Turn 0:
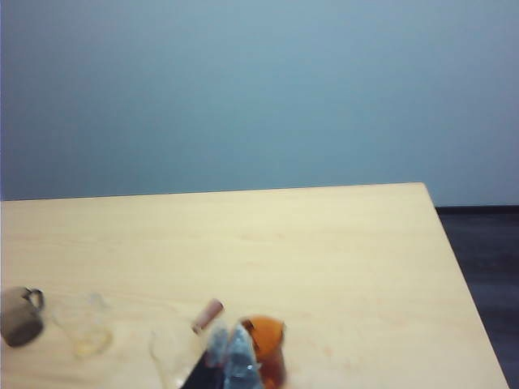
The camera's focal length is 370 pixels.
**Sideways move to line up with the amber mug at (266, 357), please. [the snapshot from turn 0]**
right: 8 mm

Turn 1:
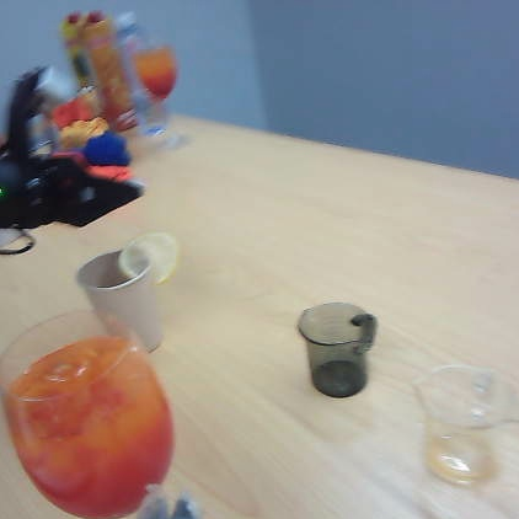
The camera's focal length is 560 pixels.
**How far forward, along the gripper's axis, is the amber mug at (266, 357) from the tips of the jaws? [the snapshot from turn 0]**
168 mm

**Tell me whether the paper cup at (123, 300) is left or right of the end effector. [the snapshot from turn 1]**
left

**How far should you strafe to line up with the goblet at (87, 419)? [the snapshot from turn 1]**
left: 51 mm

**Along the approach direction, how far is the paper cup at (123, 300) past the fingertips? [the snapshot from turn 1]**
376 mm

